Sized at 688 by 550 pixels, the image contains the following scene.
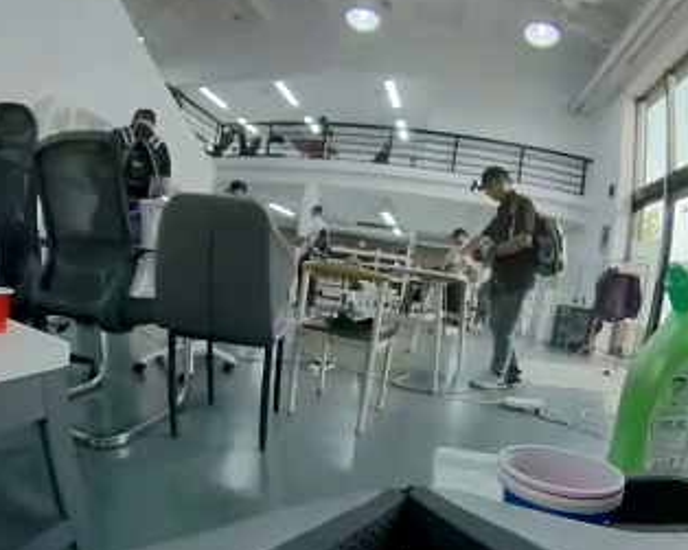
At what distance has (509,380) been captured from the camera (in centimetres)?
218.3

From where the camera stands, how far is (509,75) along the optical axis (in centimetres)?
535.6

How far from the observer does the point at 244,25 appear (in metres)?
6.336

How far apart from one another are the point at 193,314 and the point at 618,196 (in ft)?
18.844

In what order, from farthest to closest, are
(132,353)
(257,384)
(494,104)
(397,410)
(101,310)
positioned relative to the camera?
(494,104) > (132,353) > (257,384) > (397,410) > (101,310)

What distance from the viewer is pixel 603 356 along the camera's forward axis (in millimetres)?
3953

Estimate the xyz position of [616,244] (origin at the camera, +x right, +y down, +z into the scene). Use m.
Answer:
(4.133, -0.594, 4.032)

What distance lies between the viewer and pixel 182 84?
274.30 inches

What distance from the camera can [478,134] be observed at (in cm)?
577.7

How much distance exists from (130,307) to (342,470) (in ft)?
2.947

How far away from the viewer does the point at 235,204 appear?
909 mm

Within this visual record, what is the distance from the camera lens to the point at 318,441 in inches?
47.55

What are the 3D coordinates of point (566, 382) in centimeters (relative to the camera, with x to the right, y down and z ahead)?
(202.5, 96.6, 248.0)

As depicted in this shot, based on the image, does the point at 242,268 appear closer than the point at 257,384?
Yes

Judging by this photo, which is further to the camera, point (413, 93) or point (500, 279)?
point (413, 93)

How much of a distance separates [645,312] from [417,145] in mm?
4918

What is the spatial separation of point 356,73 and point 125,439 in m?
6.872

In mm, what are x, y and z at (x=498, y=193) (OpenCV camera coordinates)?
(1092, -613, 2200)

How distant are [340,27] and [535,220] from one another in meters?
6.292

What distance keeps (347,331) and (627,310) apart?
171.37 inches

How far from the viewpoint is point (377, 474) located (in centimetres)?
99.8

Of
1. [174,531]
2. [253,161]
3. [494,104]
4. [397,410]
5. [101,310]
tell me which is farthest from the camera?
[253,161]
